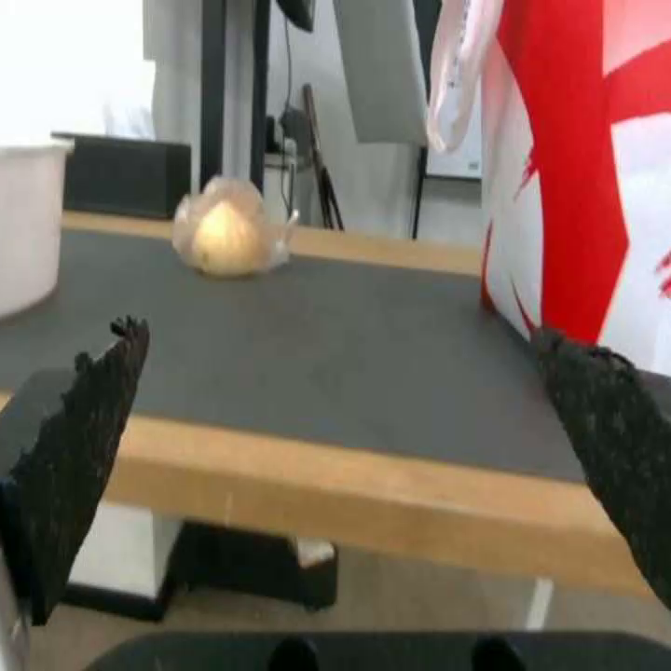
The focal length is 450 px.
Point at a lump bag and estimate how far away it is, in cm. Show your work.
Location: (229, 239)
Opposite edges: (175, 215), (289, 242)
Size in pixels = √((289 - 175)² + (242 - 215)²) = 117 px
Physical size ≈ 13.4 cm
Depth = focal length · physical size / size in pixels = 450 · 13.4 / 117 = 51.5 cm
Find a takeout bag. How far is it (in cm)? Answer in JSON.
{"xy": [623, 177], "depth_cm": 23.4}
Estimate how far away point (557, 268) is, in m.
0.282
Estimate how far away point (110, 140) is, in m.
0.740
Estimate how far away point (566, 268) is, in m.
0.273
